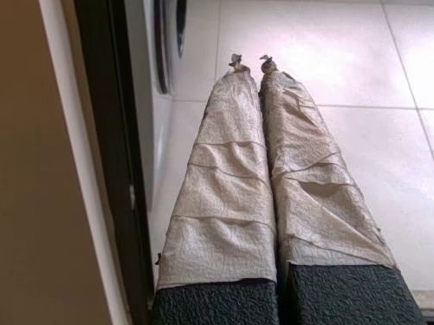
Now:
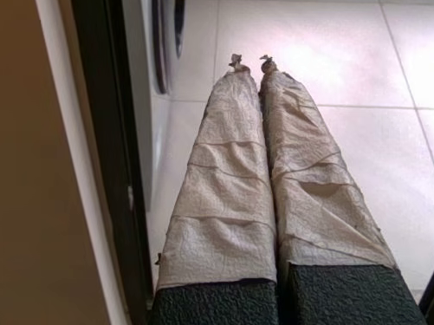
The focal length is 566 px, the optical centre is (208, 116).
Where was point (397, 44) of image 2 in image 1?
[398, 44]
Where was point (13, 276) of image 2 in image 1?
[14, 275]
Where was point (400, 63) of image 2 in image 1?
[402, 63]
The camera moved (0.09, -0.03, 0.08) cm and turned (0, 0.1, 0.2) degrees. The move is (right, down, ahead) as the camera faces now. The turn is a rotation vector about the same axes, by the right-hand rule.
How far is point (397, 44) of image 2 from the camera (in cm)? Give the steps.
Match in image 1: (398, 44)
Lens distortion: small
Corrected for the turn = (398, 44) rotated by (0, -0.1, -0.2) degrees = (397, 43)
Parallax in y = 43 - 44 = -1 px, too small to triangulate
Estimated depth ≈ 190.3 cm
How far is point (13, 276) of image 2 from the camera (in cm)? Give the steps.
Match in image 1: (14, 275)
Lens distortion: small
Corrected for the turn = (14, 275) rotated by (0, -0.1, -0.2) degrees = (13, 276)
Parallax in x = 13 - 13 = 0 px, too small to triangulate
Estimated depth ≈ 87.6 cm
